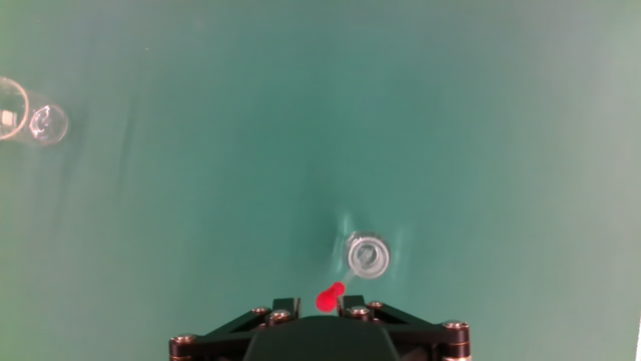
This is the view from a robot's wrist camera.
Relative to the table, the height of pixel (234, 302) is 0 millimeters.
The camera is 486 millimeters above the table.
